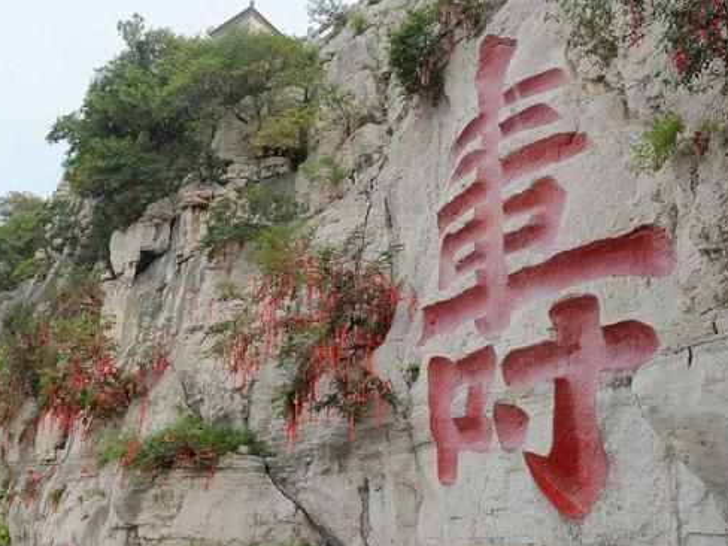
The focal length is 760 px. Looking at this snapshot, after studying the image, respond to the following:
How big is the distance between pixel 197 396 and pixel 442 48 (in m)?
4.93

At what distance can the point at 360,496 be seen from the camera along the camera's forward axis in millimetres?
7123

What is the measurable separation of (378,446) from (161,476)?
262cm

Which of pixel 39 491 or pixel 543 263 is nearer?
pixel 543 263

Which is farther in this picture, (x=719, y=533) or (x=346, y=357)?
(x=346, y=357)

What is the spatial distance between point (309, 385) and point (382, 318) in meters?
0.97

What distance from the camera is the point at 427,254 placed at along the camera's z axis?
7.22 meters

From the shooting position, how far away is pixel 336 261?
8.06 metres

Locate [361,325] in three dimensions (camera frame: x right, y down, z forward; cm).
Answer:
(-2, 51, 734)

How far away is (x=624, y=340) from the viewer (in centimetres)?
483

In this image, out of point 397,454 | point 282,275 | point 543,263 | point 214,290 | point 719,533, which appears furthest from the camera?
point 214,290

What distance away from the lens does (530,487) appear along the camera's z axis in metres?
5.23

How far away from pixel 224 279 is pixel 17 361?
457cm

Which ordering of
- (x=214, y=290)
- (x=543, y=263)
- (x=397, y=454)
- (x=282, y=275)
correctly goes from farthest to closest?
(x=214, y=290)
(x=282, y=275)
(x=397, y=454)
(x=543, y=263)

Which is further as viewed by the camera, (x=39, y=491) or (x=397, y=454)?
(x=39, y=491)

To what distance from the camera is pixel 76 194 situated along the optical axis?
13.9 meters

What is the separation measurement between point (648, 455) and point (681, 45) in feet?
7.52

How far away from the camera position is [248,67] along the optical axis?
11952mm

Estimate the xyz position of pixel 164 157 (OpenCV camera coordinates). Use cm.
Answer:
(-326, -189, 1237)

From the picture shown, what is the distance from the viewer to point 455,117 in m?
7.36

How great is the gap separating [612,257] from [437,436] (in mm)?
2115

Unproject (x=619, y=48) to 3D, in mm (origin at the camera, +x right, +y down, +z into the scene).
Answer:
(1829, -1609, 5613)

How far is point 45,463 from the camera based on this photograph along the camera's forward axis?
11182 millimetres
